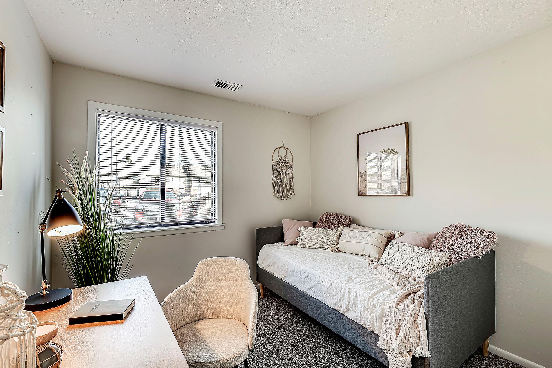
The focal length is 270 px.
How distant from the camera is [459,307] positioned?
70.4 inches

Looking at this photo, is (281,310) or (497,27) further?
(281,310)

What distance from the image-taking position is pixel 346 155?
3.56 m

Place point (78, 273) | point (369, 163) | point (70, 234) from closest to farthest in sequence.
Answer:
point (70, 234) → point (78, 273) → point (369, 163)

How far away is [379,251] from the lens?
2.71 m

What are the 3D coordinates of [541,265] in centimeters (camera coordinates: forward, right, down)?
(199, 197, 61)

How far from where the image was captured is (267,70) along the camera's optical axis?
2.62 meters

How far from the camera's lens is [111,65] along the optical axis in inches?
98.6

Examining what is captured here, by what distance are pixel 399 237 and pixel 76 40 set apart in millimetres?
3316

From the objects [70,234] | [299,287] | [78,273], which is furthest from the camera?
[299,287]

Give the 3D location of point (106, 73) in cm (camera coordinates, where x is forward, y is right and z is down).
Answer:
(267, -169, -110)

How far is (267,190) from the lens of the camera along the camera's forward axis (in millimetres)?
3734

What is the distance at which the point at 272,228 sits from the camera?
11.6 feet

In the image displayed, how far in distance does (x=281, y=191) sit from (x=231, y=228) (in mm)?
894

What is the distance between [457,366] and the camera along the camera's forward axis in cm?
178

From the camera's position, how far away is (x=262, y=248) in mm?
3396

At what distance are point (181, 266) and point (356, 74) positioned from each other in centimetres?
279

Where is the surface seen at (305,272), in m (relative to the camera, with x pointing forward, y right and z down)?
(2.56, 0.28, 0.85)

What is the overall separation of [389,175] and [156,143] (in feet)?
8.62

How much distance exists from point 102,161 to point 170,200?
768 millimetres

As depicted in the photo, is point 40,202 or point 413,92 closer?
point 40,202

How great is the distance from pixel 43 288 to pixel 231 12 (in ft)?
6.53

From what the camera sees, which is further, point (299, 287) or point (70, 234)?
point (299, 287)
